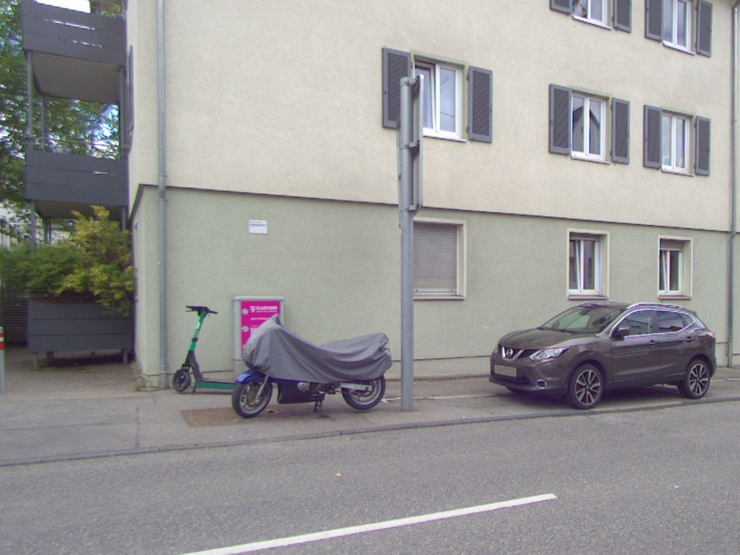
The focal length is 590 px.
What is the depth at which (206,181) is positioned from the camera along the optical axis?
976cm

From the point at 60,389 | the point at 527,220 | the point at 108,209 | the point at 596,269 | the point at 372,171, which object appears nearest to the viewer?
the point at 60,389

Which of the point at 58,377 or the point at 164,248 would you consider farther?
the point at 58,377

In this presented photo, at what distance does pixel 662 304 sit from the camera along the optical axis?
45.4 feet

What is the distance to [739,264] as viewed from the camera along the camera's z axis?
49.4 feet

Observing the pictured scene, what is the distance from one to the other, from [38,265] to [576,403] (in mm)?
10643

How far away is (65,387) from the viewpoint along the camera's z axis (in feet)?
32.2

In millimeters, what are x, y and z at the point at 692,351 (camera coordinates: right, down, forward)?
(5809, 1281, 10099)

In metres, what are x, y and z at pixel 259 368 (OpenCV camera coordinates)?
(-1.34, 1.09, 7.47)

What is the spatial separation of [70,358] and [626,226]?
13.7 metres

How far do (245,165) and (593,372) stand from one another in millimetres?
6404

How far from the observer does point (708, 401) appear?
9.41 meters

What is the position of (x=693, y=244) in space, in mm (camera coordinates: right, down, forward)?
(8234, -811, 14332)

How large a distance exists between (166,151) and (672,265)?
474 inches

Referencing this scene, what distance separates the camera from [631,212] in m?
13.4

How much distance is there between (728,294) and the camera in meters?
14.8

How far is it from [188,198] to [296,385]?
3.74 meters

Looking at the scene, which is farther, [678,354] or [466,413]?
[678,354]

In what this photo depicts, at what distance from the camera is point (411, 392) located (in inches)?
382

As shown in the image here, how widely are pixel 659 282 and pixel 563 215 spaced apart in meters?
3.70

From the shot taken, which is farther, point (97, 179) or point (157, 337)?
point (97, 179)

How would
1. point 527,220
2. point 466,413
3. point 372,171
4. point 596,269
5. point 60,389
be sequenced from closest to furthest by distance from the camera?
point 466,413 → point 60,389 → point 372,171 → point 527,220 → point 596,269

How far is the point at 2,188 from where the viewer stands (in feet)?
60.9
